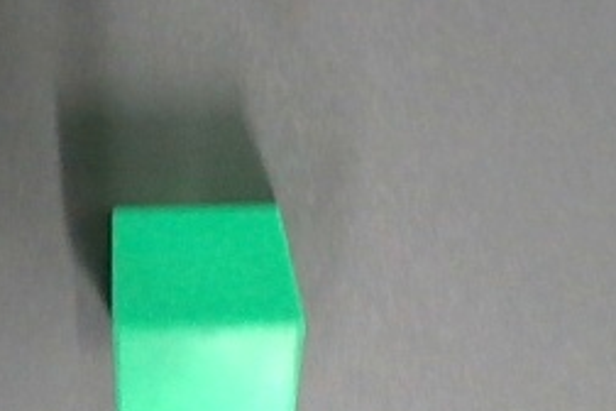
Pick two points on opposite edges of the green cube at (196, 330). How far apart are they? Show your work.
True size ~ 3.4 cm
Edge pixels: (113, 332), (303, 328)
Size in pixels = sqrt((303 - 113)**2 + (332 - 328)**2) = 190 px
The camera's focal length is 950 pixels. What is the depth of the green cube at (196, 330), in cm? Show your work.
Distance = focal length * true size / size in pixels = 950 * 3.4 / 190 = 17.0 cm
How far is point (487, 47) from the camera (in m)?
0.178
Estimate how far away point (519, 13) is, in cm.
17.5
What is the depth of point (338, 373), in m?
0.224
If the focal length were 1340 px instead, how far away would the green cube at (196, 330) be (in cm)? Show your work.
Distance = focal length * true size / size in pixels = 1340 * 3.4 / 190 = 24.0 cm
